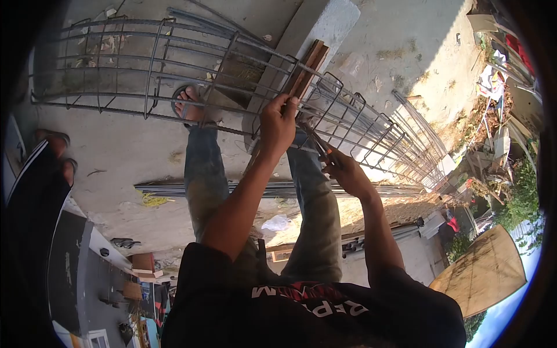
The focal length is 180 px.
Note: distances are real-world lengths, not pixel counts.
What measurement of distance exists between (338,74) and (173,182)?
3.363 ft

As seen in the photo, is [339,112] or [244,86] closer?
[244,86]

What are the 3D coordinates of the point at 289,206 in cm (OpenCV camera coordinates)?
(10.2, 30.2, 154.4)

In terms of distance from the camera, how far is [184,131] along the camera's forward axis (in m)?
0.692

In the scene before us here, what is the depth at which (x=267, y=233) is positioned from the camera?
1.896m

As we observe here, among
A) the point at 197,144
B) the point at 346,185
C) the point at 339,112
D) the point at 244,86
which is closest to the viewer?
the point at 346,185

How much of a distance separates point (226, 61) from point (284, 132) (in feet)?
1.407

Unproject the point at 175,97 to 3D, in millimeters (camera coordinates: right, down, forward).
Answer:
(-380, -276, 542)

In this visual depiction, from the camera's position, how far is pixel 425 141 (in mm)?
1253

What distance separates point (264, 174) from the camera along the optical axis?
1.094 feet

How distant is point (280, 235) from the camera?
6.687 ft

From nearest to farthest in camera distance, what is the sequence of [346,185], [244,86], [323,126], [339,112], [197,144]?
1. [346,185]
2. [197,144]
3. [244,86]
4. [339,112]
5. [323,126]

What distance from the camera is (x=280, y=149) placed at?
33.2cm

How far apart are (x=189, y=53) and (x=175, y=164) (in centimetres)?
54.6

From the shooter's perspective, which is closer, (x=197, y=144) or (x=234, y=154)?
(x=197, y=144)

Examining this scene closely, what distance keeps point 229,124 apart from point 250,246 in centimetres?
54.9

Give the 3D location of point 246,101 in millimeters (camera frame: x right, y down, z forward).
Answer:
(-125, -279, 669)

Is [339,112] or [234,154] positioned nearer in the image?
[339,112]

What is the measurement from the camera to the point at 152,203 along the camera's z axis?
92.8 centimetres

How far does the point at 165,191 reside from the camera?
0.915m

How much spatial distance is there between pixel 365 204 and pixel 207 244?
35.1cm

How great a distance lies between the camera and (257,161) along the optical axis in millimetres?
340

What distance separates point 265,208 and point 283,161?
527mm
